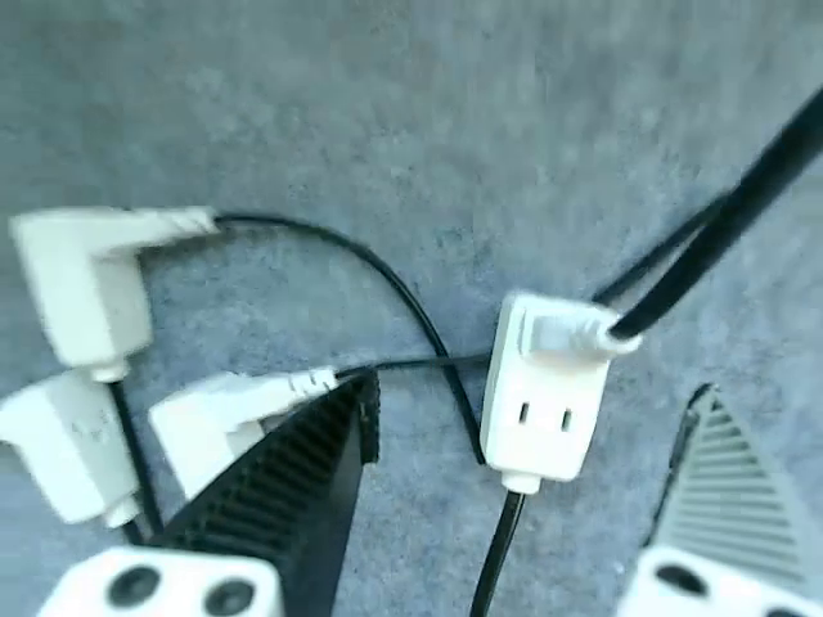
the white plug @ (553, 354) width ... 31 mm.
